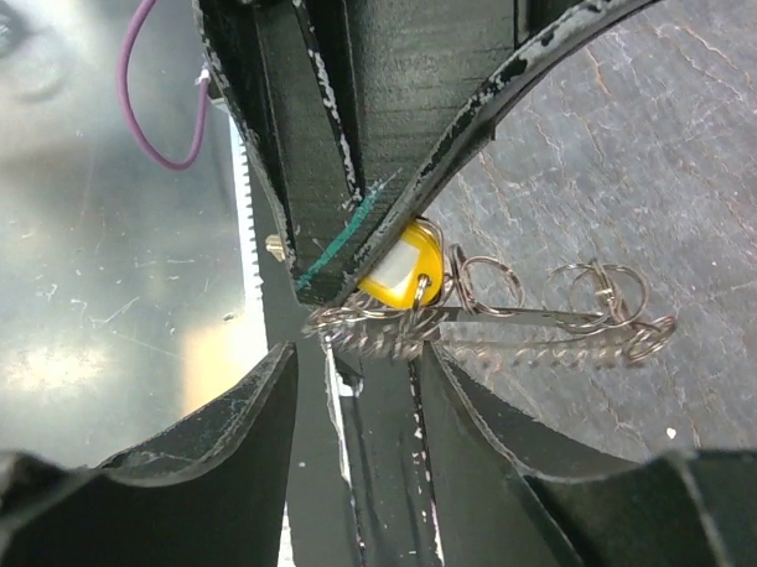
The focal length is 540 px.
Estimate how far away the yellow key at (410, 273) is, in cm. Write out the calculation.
Real size ≈ 1.6 cm
Edges: (387, 254), (436, 296)
Apparent size = sqrt((436 - 387)^2 + (296 - 254)^2) = 65 px
Depth = focal length * real size / apparent size = 540 * 1.6 / 65 = 13.3 cm
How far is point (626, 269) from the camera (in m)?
0.421
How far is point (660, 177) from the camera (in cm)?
43.6
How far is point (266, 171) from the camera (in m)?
0.123
